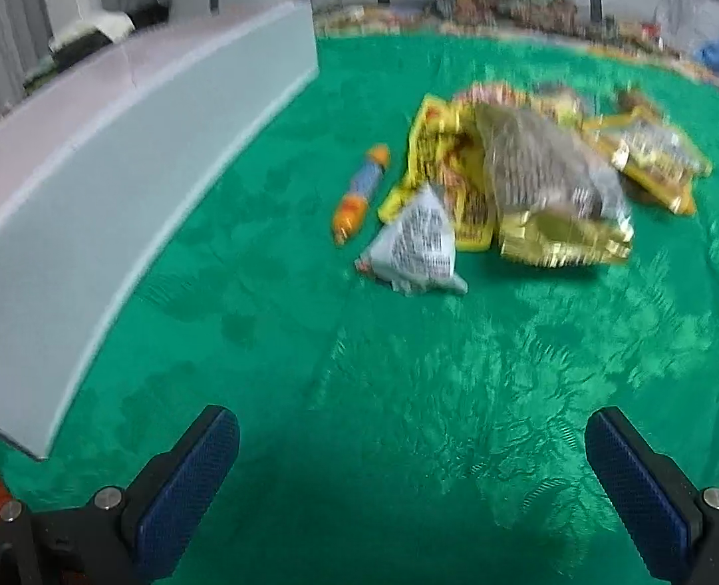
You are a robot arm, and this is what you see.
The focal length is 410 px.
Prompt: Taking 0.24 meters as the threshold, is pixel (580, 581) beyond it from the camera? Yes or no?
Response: No.

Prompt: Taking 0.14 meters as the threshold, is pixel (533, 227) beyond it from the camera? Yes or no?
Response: Yes.

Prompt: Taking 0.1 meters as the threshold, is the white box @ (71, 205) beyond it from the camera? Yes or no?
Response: Yes.

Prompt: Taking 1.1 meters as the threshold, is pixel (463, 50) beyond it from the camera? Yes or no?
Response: No.

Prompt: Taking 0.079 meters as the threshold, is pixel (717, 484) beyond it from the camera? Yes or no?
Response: Yes.

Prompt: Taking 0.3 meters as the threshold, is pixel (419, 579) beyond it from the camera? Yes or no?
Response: No.

